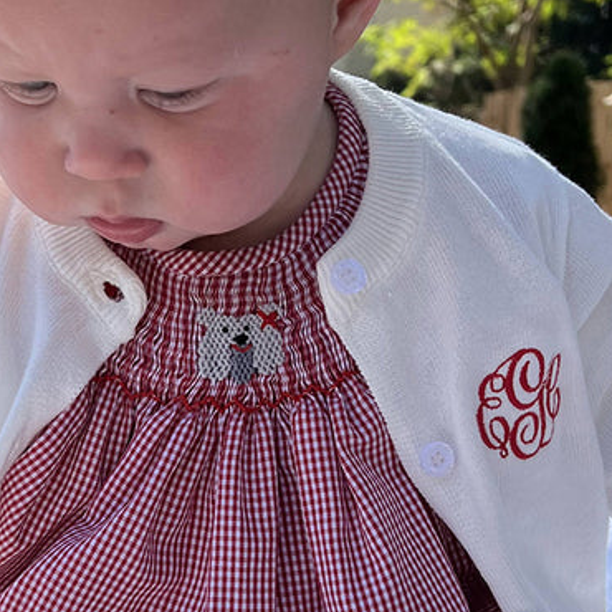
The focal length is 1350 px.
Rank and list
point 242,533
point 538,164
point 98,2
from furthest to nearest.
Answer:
point 538,164, point 242,533, point 98,2

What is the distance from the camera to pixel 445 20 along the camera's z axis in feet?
47.8

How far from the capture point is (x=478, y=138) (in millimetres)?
1432

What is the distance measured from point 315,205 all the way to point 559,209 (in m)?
0.26

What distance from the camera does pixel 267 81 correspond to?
1.08 meters

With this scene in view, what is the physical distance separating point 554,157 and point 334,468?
8707 mm

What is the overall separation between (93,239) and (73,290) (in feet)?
0.17

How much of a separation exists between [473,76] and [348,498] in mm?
14044

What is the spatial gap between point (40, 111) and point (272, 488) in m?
0.41

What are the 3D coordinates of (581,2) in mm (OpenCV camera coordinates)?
(3496, -3865, 17594)

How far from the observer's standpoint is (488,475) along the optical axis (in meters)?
1.25

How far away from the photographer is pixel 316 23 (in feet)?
3.66

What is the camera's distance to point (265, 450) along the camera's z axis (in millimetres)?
1250

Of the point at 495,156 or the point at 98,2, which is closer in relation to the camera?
the point at 98,2

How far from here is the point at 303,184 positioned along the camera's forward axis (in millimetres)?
1310

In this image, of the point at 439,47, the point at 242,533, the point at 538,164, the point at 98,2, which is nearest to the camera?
the point at 98,2

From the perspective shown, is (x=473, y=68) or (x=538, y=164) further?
(x=473, y=68)

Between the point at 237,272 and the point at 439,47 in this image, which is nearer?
the point at 237,272

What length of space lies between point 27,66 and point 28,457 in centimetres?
40

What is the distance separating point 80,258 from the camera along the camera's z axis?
1.26 meters

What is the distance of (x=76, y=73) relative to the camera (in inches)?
39.8

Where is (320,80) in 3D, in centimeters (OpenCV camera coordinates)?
(1, -19, 115)

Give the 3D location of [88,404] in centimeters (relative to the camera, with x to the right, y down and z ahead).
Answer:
(-21, 9, 129)
